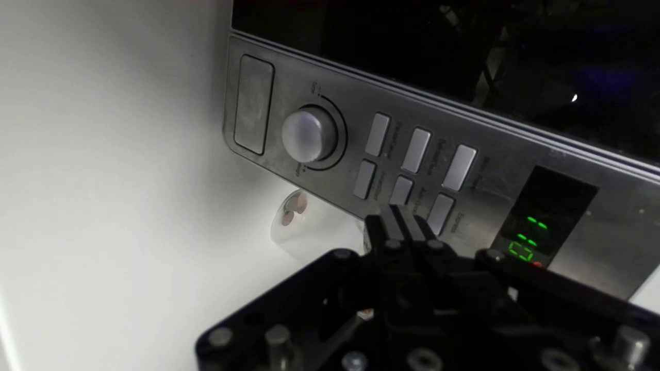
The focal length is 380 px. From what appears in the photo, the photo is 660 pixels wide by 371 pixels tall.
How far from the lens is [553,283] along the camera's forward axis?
11.1 centimetres

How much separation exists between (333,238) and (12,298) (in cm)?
38.7

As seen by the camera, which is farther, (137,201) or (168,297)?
(168,297)

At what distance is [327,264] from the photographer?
11.6 cm

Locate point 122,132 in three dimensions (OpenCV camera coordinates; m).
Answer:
(-0.112, -0.030, 0.203)

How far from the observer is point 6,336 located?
197 millimetres

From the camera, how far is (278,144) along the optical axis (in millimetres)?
221

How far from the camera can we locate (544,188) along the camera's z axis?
0.150 metres

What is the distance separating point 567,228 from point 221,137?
0.215 metres

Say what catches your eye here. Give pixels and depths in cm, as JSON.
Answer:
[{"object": "display", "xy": [541, 222], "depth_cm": 15.5}, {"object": "round knob", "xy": [309, 135], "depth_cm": 19.4}]

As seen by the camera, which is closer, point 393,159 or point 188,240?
point 393,159

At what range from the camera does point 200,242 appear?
11.81 inches

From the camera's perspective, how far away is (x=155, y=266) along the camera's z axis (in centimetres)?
26.8

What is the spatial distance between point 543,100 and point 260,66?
142mm

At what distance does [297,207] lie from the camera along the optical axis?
16.29 inches

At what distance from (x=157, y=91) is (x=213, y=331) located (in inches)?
6.51

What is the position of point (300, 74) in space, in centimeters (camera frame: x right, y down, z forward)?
(-1.7, -5.9, 19.8)

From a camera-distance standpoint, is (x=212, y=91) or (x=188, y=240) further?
(x=188, y=240)
